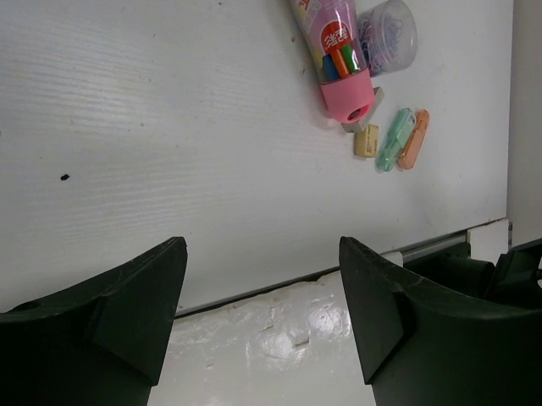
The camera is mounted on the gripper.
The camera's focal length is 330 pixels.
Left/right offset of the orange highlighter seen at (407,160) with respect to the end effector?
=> 16.2 cm right.
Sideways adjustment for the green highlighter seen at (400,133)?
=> 14.9 cm right.
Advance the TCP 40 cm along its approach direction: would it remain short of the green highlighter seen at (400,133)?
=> No.
